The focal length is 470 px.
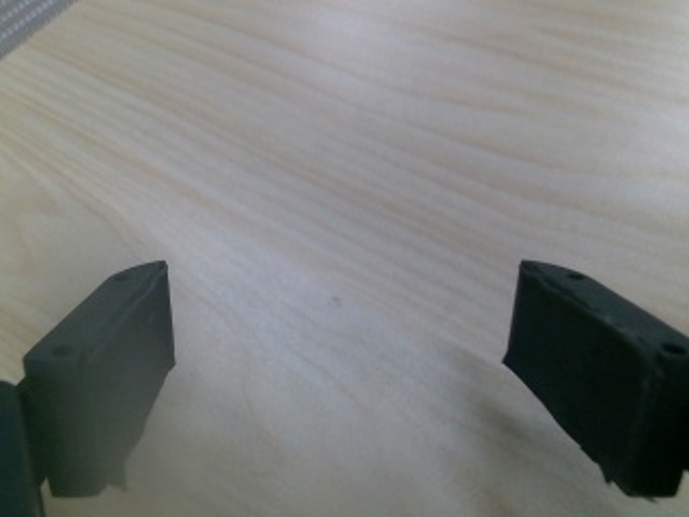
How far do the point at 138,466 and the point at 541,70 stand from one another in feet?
0.62

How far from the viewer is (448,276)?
141 millimetres

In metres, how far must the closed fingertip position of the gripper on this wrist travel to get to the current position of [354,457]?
0.04

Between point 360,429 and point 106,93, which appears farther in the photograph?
point 106,93

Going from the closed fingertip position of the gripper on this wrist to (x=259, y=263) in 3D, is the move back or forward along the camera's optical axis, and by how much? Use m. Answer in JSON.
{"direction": "forward", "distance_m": 0.032}

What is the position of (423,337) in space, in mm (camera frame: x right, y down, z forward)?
(21, 22, 132)

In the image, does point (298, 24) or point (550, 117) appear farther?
point (298, 24)

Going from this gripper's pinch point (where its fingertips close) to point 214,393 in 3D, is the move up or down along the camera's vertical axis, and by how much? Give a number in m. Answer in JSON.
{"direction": "down", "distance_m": 0.031}

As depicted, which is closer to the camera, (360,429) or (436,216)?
(360,429)

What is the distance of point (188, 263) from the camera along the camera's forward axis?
0.15 metres

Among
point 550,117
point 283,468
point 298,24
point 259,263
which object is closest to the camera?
point 283,468

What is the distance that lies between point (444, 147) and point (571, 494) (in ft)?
0.35

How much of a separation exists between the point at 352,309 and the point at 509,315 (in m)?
0.04

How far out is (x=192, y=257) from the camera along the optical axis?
147mm

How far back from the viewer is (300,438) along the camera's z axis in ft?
0.39

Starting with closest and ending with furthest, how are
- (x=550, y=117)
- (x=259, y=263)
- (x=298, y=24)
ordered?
1. (x=259, y=263)
2. (x=550, y=117)
3. (x=298, y=24)

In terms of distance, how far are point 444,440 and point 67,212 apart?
143 mm

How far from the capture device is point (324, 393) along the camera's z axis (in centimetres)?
12.5

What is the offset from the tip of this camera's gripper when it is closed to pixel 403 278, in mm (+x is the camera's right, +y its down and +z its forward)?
(19, 0, 29)

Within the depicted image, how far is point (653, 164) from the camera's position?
0.16 meters

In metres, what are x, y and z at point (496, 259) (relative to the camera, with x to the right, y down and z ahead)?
(0.045, 0.000, 0.144)

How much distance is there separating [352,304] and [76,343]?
9.1 centimetres

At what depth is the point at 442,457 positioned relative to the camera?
4.61 inches

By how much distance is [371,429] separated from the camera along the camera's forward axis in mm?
121

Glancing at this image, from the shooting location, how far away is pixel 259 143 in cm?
17.0

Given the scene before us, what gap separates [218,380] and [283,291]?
3.2 cm

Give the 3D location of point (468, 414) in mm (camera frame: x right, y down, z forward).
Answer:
(31, 40, 122)
